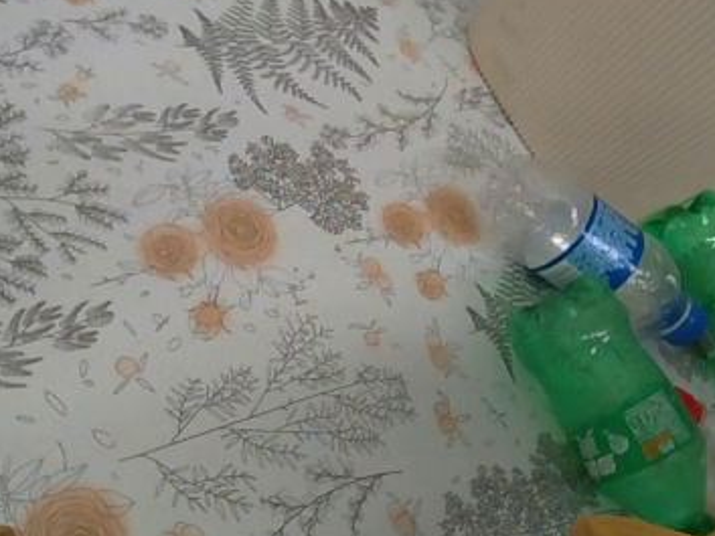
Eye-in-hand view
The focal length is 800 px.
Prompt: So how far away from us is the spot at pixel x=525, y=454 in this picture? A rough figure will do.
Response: Around 17 inches.

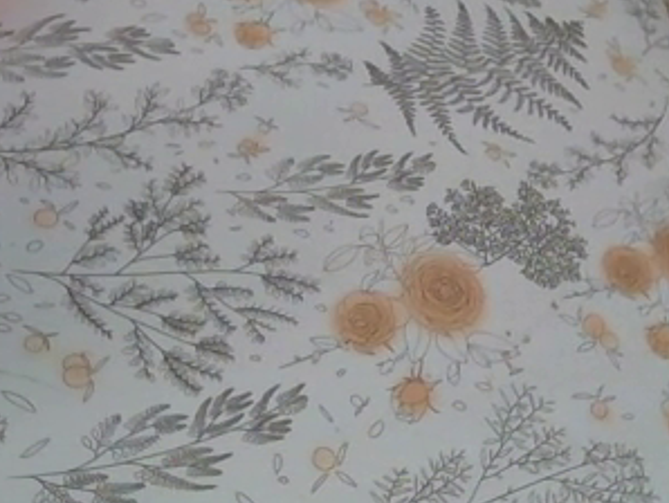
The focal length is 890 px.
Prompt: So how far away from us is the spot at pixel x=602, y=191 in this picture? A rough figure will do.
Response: Around 18 inches.

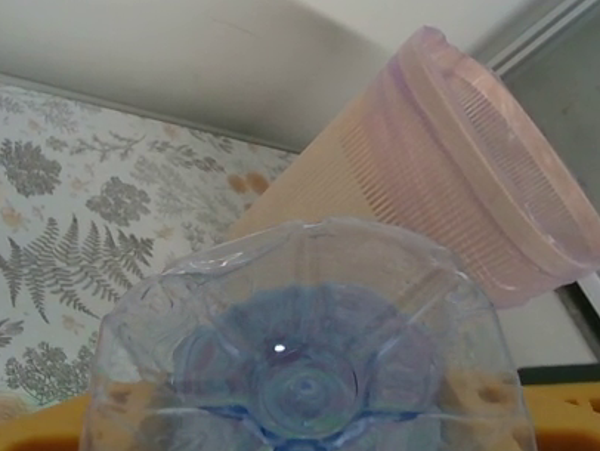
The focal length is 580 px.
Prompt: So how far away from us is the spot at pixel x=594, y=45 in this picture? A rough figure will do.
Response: Around 33 inches.

